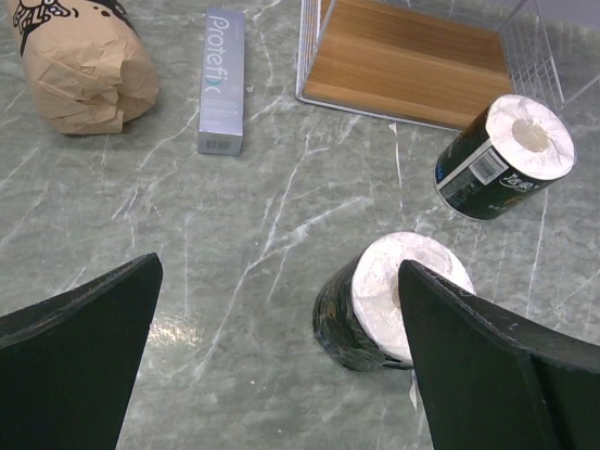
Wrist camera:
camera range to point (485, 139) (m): 0.407
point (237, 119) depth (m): 0.416
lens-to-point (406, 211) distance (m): 0.468
